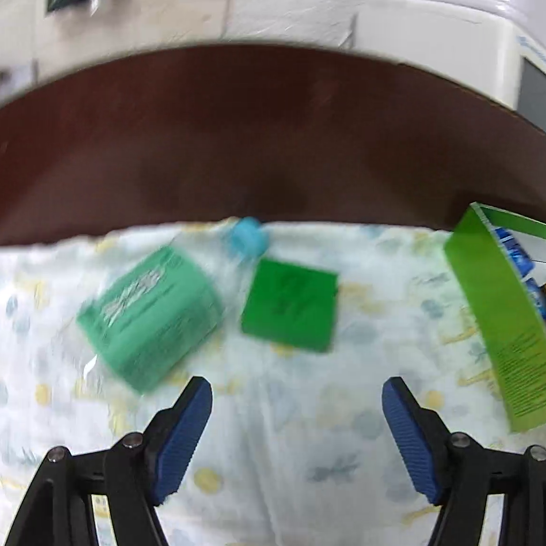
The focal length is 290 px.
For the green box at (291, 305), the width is 5.8 cm.
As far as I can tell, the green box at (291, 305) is 18.7 cm from the camera.
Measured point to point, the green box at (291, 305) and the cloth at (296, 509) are 12.7 cm apart.
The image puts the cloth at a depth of 13.7 cm.
